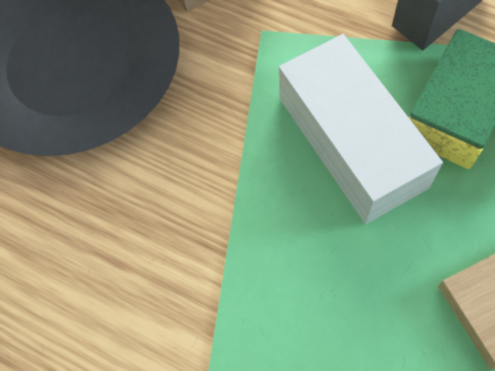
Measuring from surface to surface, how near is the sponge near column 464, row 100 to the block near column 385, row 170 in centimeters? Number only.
0.7
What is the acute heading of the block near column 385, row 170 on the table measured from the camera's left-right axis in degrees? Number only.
61
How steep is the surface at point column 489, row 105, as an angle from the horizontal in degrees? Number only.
0
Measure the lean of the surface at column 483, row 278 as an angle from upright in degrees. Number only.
90
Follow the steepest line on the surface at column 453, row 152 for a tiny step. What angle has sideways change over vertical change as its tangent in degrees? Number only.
0
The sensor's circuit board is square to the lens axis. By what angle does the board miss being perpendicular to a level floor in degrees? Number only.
66
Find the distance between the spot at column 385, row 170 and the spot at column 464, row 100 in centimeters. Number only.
8.5
